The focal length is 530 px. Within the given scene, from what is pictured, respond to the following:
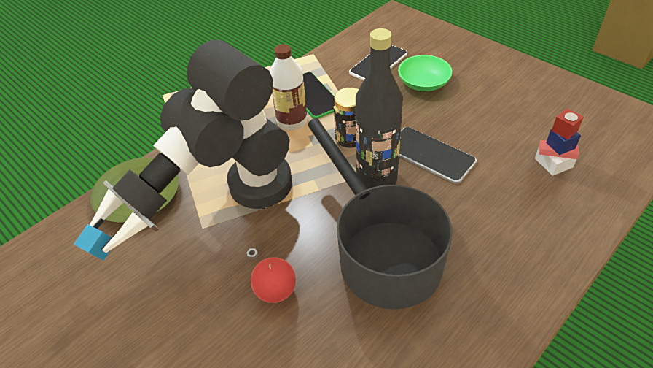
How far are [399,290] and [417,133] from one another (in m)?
0.390

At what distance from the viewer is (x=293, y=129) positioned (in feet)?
3.547

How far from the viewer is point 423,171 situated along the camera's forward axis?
98.5cm

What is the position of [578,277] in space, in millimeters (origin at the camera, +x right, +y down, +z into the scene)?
(390, 144, 819)

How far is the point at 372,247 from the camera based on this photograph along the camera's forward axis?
0.871 m

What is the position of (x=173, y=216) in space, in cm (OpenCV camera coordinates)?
(-27.3, 5.8, 94.4)

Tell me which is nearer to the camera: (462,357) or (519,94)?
(462,357)

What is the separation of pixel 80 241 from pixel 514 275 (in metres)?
0.654

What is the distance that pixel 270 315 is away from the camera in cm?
80.2

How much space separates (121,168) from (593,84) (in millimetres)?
988

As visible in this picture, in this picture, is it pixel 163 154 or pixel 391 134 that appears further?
pixel 391 134

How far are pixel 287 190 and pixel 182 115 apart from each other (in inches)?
9.81

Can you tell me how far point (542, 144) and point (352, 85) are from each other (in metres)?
0.422

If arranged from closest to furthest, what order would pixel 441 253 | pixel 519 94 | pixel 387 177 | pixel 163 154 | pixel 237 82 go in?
1. pixel 237 82
2. pixel 163 154
3. pixel 441 253
4. pixel 387 177
5. pixel 519 94

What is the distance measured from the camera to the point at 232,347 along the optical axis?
770 millimetres

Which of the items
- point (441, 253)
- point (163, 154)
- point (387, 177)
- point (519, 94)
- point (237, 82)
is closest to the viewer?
point (237, 82)

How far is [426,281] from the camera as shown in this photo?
75.9 cm

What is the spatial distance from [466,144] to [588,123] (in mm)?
253

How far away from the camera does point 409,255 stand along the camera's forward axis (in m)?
0.857

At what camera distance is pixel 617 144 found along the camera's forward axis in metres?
1.008

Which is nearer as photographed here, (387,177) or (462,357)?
(462,357)

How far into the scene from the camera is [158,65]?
8.992ft

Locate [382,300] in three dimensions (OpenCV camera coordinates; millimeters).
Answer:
(83, 172, 784)
